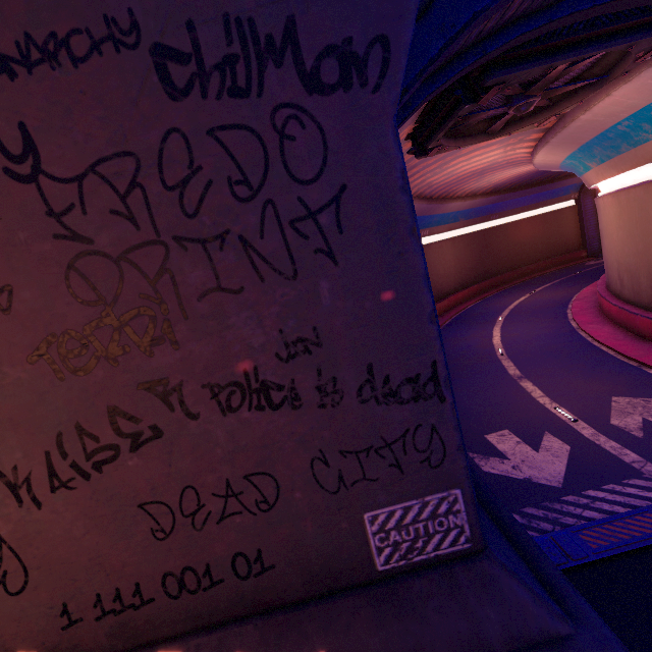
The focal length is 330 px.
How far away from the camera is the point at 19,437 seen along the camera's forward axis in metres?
2.65

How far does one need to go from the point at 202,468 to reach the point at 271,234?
2.02 m

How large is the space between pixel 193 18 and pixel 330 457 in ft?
11.4

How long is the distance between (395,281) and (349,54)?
5.49ft

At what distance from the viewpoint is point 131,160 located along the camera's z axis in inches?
94.0

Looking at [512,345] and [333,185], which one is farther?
[512,345]

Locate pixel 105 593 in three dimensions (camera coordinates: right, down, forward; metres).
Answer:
(-1.96, 2.37, 2.89)

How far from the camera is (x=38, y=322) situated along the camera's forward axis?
8.29 feet

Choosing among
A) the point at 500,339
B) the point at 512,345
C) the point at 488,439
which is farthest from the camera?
the point at 500,339

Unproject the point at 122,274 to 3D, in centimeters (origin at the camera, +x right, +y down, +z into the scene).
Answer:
(-156, -39, 250)

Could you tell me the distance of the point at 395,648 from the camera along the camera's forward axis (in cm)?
276

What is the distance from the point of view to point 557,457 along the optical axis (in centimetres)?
1043

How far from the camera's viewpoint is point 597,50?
774cm

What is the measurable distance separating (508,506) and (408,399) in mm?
8908

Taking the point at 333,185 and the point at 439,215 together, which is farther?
the point at 439,215

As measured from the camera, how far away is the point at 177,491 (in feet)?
9.14

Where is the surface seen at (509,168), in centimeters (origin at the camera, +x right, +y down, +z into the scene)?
(1555, -1331, 2756)

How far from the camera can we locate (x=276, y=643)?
2881mm

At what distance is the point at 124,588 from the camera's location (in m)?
2.89

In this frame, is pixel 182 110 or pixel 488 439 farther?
pixel 488 439

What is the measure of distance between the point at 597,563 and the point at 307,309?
9198mm

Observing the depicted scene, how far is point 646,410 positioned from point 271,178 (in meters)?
15.4

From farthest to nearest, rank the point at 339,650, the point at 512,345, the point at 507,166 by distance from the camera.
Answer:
the point at 507,166 > the point at 512,345 > the point at 339,650
